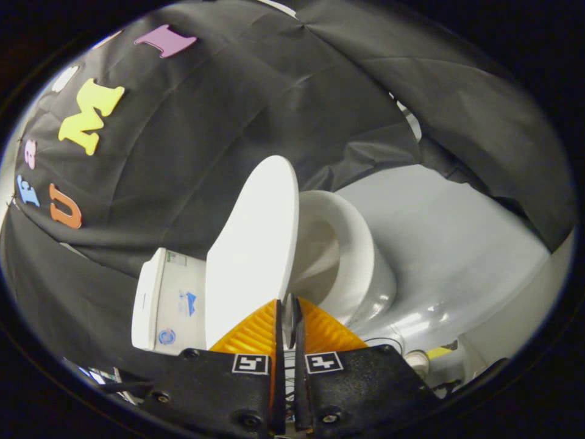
What's the range from the camera to the pale grey floor at (x=452, y=244), in mm? Digits only.
452
Tell me the distance from the viewpoint to the white cistern at (x=166, y=304). Report lengths in mm. Digits only.
381
How far into the scene is the point at (x=145, y=308), counting from the camera, in mm? Digits only.
339
Going by depth from the camera, is the point at (x=317, y=117) the nearer one relative to the point at (x=200, y=94)? True or false?
False
Determine whether the point at (x=315, y=169) is positioned at a distance of less than 2000 mm from the camera. True or false?
True
I'd like the distance from the camera to the point at (x=268, y=113). Report lengths in mm. Digits only.
715
For this image, determine the depth of the point at (x=300, y=127). Report lengths in mm. Digits only.
788
The point at (x=214, y=197) is how far from the camera, in mm? Digits only.
940
